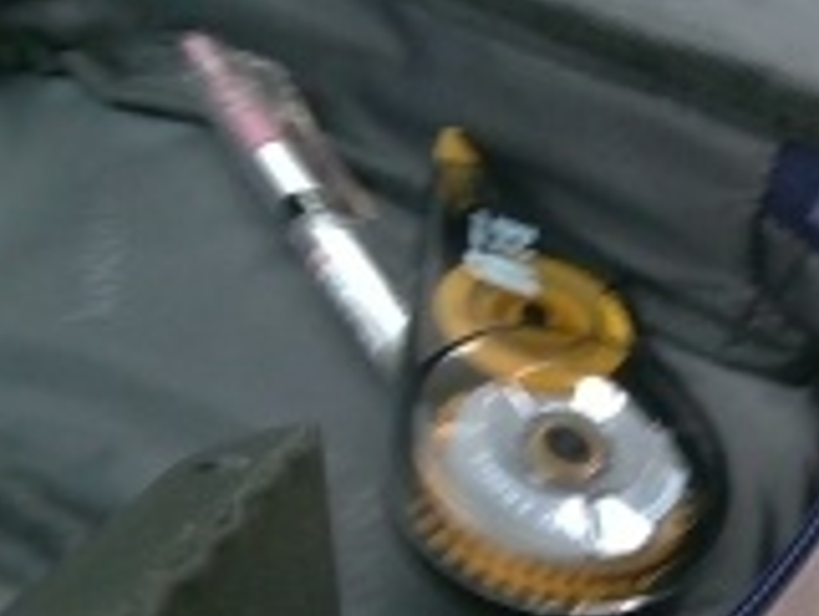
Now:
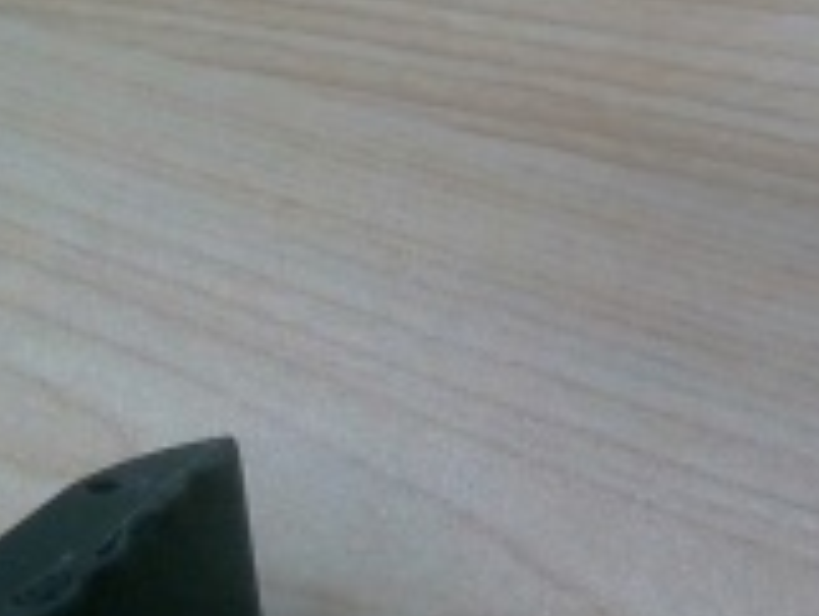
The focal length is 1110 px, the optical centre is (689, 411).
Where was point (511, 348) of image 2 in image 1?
out of view
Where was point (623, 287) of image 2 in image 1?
out of view
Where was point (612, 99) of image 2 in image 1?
out of view
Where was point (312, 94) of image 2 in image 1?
out of view
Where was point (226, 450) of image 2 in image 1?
on the gripper
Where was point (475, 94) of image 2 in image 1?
out of view
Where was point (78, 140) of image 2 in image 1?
out of view
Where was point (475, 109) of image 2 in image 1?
out of view
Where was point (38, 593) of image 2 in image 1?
on the gripper
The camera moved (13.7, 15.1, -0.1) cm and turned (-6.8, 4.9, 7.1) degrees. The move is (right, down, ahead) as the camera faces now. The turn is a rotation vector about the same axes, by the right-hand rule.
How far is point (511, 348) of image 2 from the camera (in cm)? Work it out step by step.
Match in image 1: out of view, so can't triangulate
Estimated depth ≈ 11.4 cm
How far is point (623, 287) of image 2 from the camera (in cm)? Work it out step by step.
Match in image 1: out of view, so can't triangulate
Estimated depth ≈ 11.7 cm
